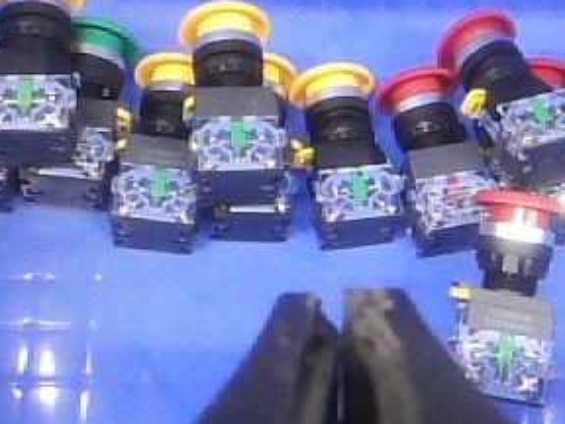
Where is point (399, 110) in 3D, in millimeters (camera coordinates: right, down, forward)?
(51, -44, 418)

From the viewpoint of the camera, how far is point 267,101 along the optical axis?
1.235ft

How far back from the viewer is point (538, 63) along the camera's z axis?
0.42 meters

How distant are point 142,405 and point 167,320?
0.113 feet

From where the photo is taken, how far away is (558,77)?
1.385 feet

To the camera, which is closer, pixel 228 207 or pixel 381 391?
pixel 381 391

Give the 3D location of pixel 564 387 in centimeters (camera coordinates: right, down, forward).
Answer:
(11.2, 7.0, 38.5)

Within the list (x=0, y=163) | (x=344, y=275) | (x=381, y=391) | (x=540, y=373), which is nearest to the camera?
(x=381, y=391)

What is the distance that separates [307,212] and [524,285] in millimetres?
101

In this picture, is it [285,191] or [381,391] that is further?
[285,191]

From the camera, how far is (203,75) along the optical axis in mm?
387

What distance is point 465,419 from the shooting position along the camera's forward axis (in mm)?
79

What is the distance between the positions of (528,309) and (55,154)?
189 mm

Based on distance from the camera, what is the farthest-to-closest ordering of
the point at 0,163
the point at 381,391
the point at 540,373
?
the point at 0,163, the point at 540,373, the point at 381,391

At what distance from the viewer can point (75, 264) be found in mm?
401

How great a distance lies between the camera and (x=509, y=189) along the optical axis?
0.39 meters

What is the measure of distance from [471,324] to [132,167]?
0.15 metres

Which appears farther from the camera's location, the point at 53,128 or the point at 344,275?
the point at 344,275

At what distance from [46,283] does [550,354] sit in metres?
0.20

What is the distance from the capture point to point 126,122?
1.339ft

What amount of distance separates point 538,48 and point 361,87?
106mm

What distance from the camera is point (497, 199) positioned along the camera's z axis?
1.183ft

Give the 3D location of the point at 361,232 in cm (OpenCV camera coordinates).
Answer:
(3.3, 0.9, 40.1)
